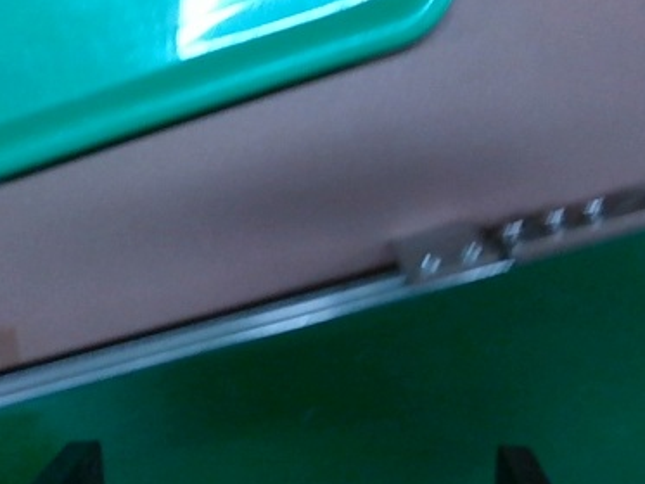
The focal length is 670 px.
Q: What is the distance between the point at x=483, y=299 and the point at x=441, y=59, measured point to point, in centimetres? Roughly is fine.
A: 11 cm
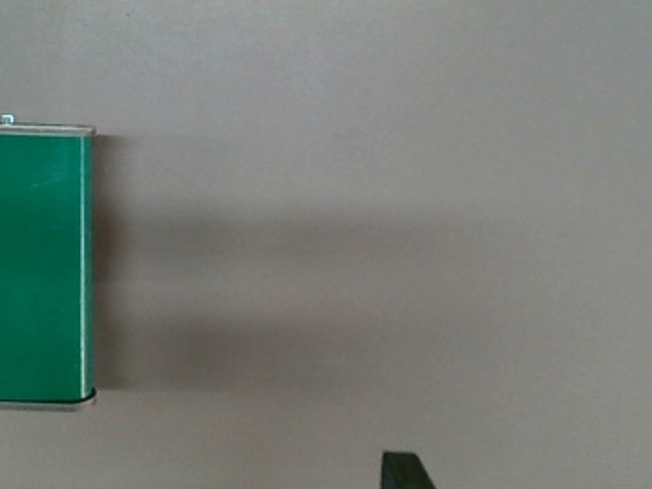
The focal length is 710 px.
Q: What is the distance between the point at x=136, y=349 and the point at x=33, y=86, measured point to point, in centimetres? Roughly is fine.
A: 18 cm
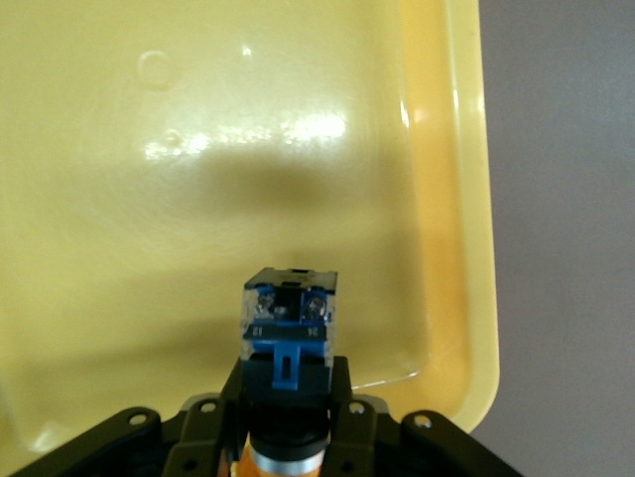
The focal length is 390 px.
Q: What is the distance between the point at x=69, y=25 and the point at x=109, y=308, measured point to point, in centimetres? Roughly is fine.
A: 12 cm
